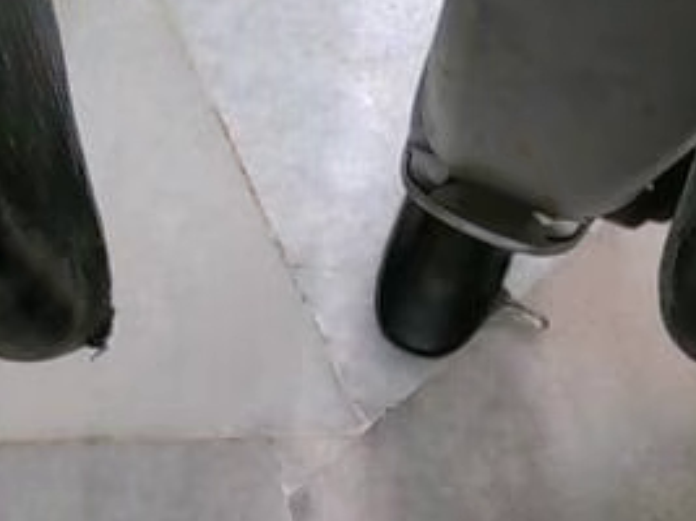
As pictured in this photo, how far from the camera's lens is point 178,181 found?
2.098ft

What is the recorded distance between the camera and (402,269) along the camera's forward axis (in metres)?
0.609

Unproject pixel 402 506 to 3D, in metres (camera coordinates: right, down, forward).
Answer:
(0.033, 0.146, 0.608)

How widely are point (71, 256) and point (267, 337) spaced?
53.5 cm

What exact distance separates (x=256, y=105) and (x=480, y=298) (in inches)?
6.96

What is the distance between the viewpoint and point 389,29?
64.7 centimetres

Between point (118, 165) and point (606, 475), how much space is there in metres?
0.345

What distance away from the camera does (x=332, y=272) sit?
629 mm

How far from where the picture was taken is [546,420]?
61.3 cm

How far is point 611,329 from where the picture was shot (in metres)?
0.620

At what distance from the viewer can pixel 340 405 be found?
618 millimetres

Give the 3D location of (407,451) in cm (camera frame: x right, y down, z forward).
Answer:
(3.6, 11.4, 61.2)

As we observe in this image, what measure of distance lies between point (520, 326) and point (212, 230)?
19.2 cm

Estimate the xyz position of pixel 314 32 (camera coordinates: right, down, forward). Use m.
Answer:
(-0.020, -0.133, 0.649)

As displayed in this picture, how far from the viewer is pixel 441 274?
0.598 m

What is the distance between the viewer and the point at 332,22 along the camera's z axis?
2.131 feet

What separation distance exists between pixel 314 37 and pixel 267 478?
264mm
